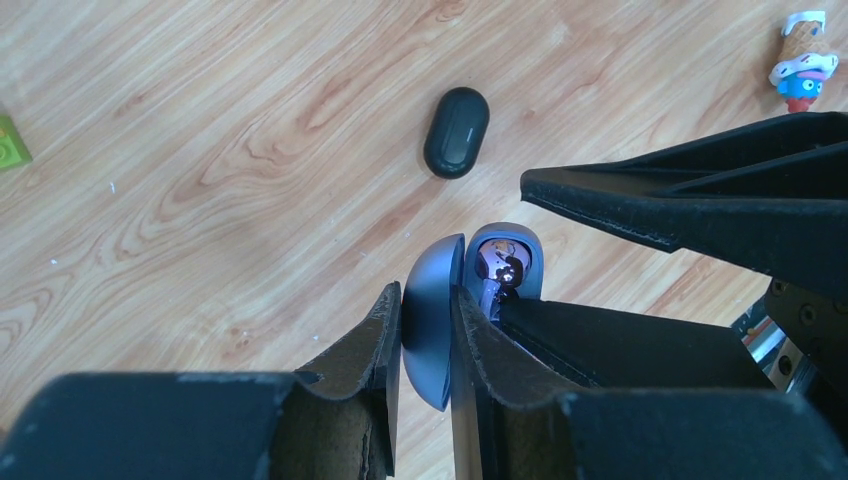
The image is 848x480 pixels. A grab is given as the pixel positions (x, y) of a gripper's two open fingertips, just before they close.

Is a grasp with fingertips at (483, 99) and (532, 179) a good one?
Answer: No

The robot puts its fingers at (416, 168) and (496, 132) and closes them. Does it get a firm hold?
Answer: Yes

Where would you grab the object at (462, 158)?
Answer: [[415, 121], [490, 151]]

